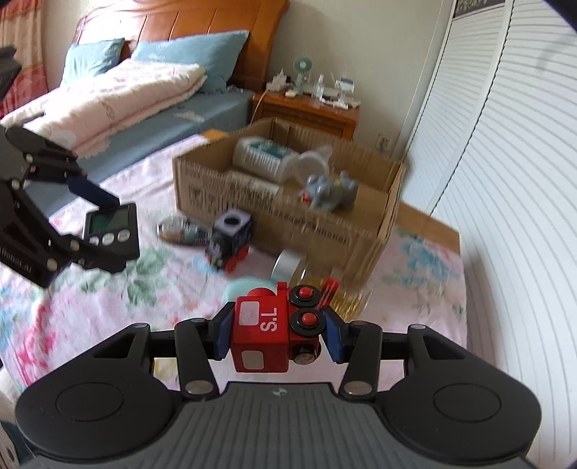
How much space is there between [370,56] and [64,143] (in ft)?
4.668

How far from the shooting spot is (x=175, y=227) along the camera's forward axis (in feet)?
0.972

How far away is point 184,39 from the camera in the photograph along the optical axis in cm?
101.9

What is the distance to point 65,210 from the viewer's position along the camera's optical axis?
308 mm

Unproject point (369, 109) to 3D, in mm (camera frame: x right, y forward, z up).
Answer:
(512, 1309, 770)

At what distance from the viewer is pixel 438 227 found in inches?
16.41

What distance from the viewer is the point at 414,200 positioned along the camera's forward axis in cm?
103.3

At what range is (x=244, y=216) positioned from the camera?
27.3cm

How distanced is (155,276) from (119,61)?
5.967 ft

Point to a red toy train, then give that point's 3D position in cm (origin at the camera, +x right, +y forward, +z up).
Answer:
(276, 332), at (-0.1, 11.7, -3.8)

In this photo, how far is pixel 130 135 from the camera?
691mm

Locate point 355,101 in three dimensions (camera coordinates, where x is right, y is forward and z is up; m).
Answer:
(0.393, 1.203, 0.748)

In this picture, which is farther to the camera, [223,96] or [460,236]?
[223,96]

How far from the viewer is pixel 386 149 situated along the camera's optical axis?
143.1 cm

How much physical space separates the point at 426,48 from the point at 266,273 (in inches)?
59.10

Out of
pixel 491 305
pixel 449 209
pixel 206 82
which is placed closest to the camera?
pixel 491 305

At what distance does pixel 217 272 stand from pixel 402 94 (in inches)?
57.42

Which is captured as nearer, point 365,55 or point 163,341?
point 163,341
